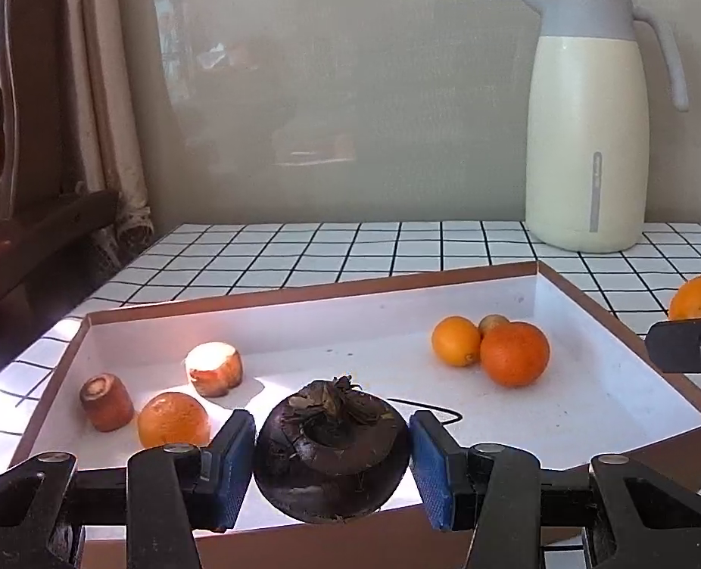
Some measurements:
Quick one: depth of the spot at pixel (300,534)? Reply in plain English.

The distance from the camera to the spot at pixel (300,534) is 19.1cm.

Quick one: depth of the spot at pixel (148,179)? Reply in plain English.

The distance from the camera to the spot at pixel (148,179) is 73.9cm.

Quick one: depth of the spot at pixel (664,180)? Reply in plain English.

The distance from the camera to the spot at pixel (664,180) is 62.7cm.

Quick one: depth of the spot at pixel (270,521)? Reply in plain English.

The distance from the camera to the spot at pixel (270,521) is 24.9cm.

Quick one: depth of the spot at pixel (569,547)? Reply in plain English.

The distance from the camera to the spot at pixel (569,547) is 21.4cm.

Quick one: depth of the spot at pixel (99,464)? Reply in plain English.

The distance from the camera to the spot at pixel (99,464) is 28.4cm.

